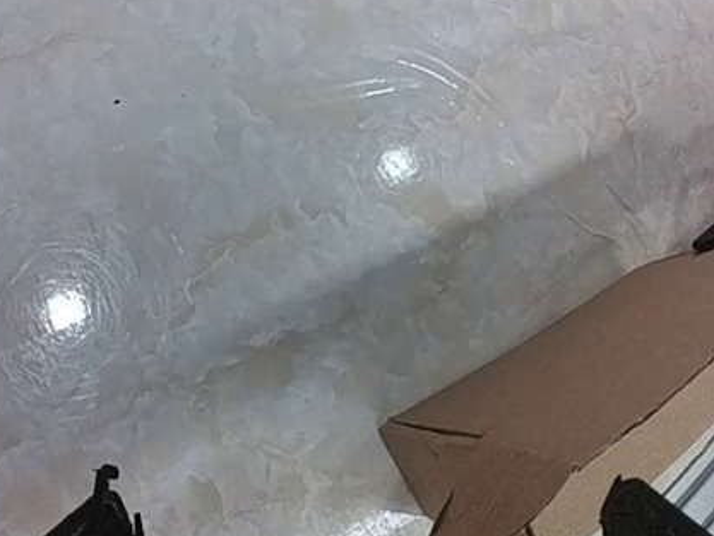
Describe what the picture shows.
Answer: A brown cardboard object with creased, cut edges sits at the lower right of a glossy, marbled grey-white surface that reflects two bright lights, with dark gripper parts at the bottom corners.
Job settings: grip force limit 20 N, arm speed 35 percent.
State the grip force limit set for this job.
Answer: The grip force limit is 20 N.
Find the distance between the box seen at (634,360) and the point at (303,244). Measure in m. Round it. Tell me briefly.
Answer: Looks like 0.15 meters.
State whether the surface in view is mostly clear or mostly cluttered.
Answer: Mostly clear
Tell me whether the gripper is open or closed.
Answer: Open
